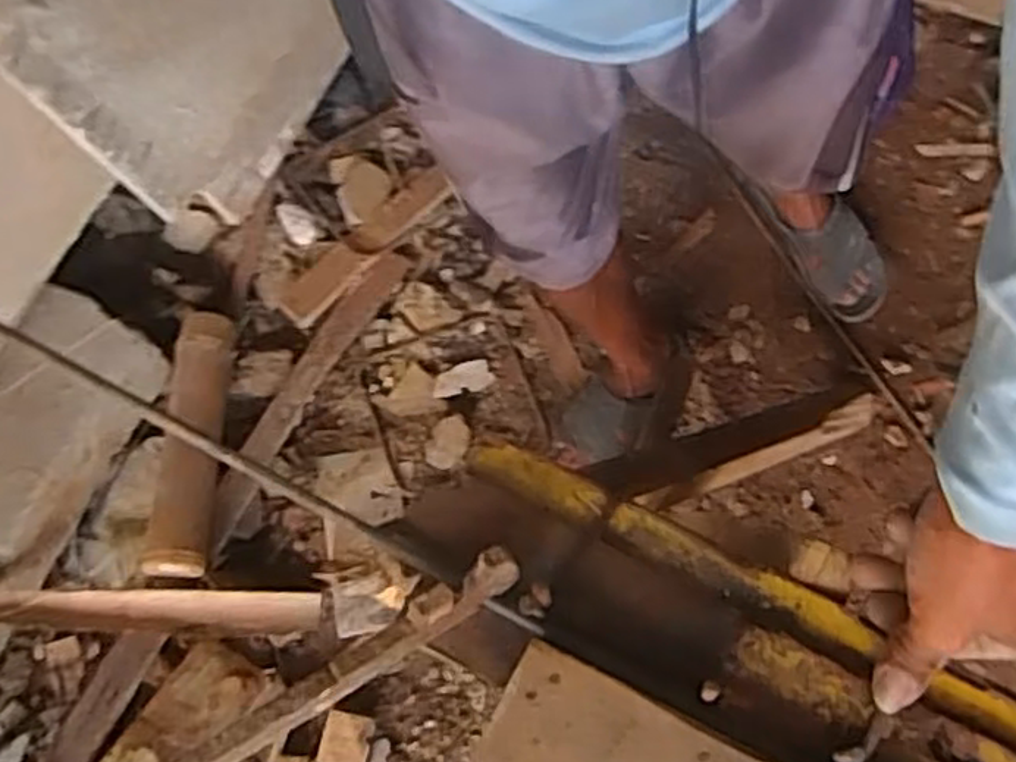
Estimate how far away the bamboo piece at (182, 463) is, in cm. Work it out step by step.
Edge pixels: (214, 313), (170, 581)
Physical span ≈ 34.7 cm
Apparent span = sqrt((214 - 170)^2 + (581 - 313)^2) = 272 px
Focal length ≈ 970 px
Distance from the camera = focal length * physical span / apparent span = 970 * 34.7 / 272 = 123.7 cm
